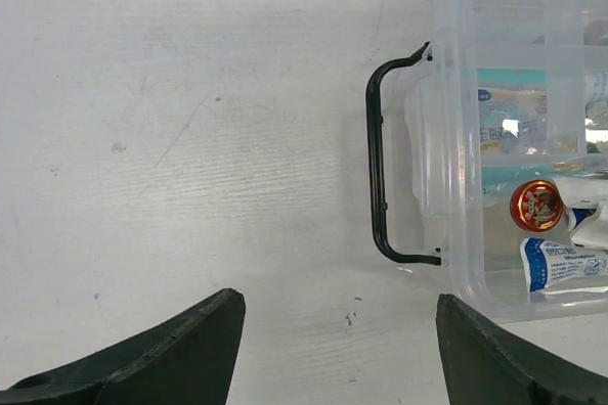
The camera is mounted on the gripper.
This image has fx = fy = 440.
How much jaw opening does the red-capped tin at pixel (534, 204) require? Tell me briefly.
Around 2.6 cm across.
What's the z-distance of the red-capped tin at pixel (534, 204) from the camera? Tell me briefly.
21.5 cm, roughly.
